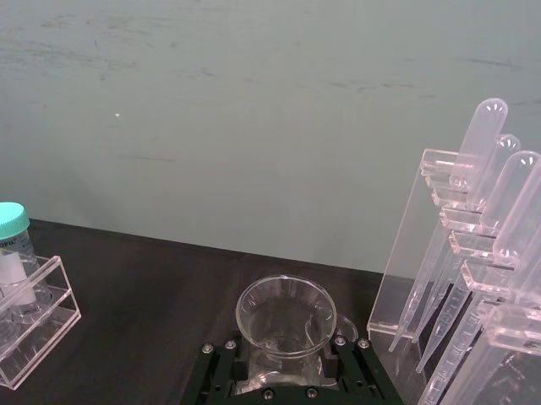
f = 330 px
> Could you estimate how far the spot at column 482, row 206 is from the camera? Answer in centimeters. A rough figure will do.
The spot at column 482, row 206 lies at roughly 17 centimetres from the camera.
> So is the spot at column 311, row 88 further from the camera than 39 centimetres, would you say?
yep
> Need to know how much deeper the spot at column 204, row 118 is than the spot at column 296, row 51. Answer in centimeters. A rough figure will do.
The extra depth of the spot at column 204, row 118 over the spot at column 296, row 51 is 9 centimetres.
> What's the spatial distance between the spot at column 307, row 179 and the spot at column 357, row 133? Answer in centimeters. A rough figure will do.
In the real scene, the spot at column 307, row 179 and the spot at column 357, row 133 are separated by 13 centimetres, point to point.
